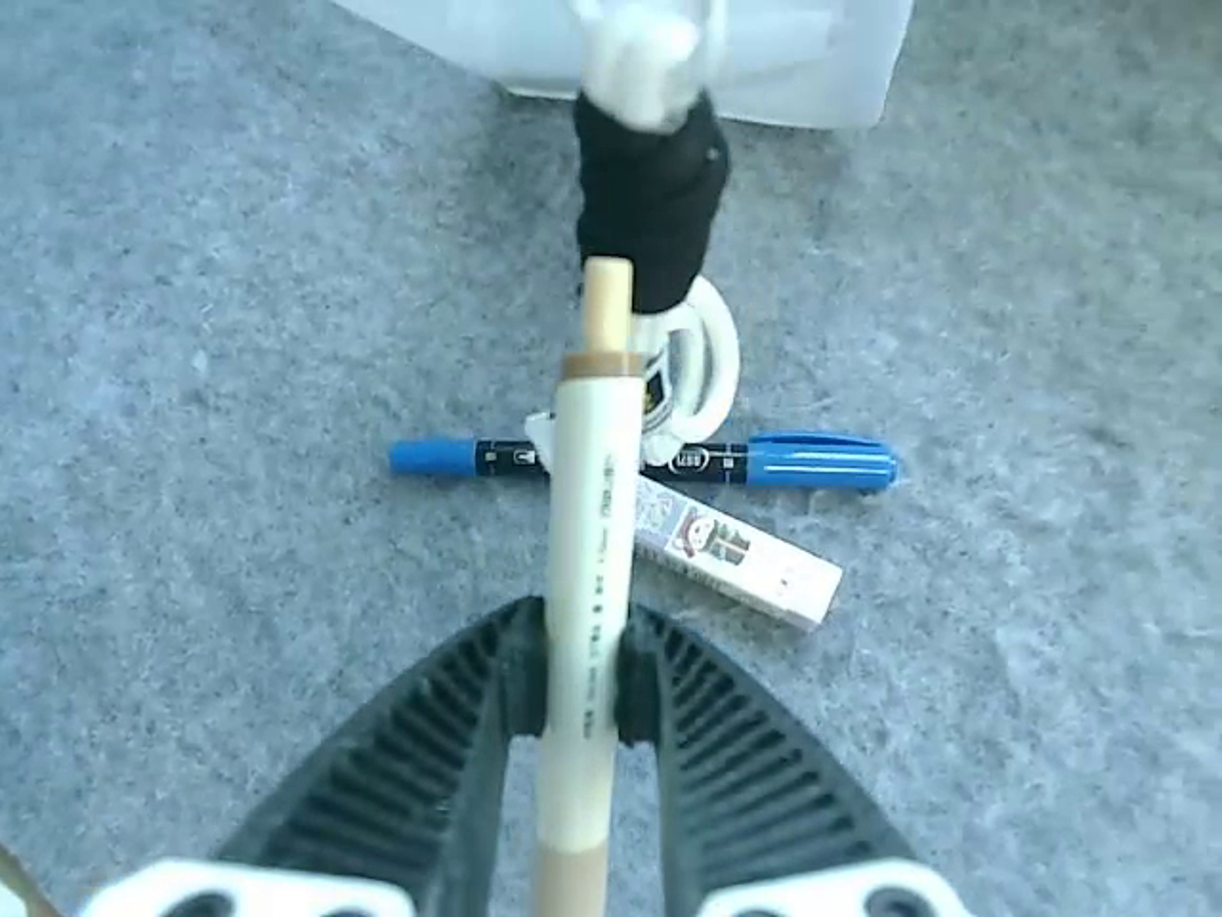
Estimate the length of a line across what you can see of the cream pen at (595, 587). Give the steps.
Physical span ≈ 1.1 cm
Endpoints: (549, 585), (629, 590)
Apparent span = sqrt((629 - 549)^2 + (590 - 585)^2) = 80 px
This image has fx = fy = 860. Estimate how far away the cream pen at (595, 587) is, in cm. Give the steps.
Distance = focal length * physical span / apparent span = 860 * 1.1 / 80 = 11.8 cm
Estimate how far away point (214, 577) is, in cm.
24.3
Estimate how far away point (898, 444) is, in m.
0.248
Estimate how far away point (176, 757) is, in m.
0.225
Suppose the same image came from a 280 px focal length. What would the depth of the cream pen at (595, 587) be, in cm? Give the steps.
Distance = focal length * physical span / apparent span = 280 * 1.1 / 80 = 3.9 cm
